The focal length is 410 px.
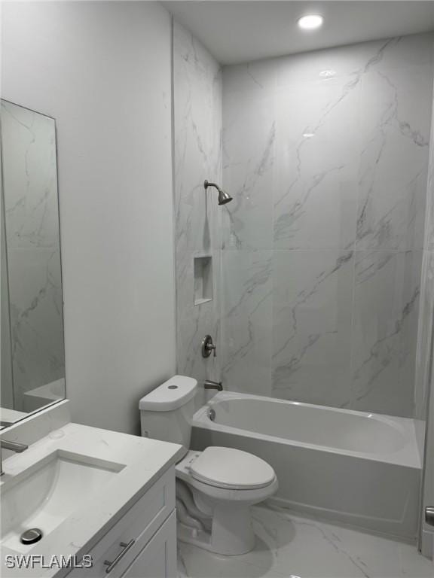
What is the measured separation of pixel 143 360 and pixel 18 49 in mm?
1445

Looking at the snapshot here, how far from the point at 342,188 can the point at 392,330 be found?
3.28 ft

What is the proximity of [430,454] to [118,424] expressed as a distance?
4.39 ft

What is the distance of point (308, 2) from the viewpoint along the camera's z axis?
215cm

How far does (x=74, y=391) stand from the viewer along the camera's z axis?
1690mm

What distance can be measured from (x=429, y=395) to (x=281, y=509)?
115 centimetres

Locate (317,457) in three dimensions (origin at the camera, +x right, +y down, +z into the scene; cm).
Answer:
(57, 95, 235)

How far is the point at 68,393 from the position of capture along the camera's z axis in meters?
1.65

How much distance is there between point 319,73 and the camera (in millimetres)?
2736

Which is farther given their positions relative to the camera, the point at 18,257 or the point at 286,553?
the point at 286,553

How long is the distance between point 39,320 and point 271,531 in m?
1.72

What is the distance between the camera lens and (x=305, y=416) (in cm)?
294

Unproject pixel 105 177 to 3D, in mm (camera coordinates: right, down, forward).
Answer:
(-489, -489, 1819)

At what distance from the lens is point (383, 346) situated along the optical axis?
276 cm

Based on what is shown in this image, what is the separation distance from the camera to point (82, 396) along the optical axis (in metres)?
1.74

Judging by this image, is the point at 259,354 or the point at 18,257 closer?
the point at 18,257

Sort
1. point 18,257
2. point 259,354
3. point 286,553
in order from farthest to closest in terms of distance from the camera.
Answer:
point 259,354 > point 286,553 > point 18,257

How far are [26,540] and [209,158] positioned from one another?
7.76 ft

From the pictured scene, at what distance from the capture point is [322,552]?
6.93 feet

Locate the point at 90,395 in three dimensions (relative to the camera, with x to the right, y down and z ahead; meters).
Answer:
(-0.55, 0.46, 1.78)

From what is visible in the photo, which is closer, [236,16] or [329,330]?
[236,16]

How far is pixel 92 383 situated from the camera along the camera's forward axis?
1792 mm

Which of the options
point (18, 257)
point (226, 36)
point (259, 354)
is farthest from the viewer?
point (259, 354)
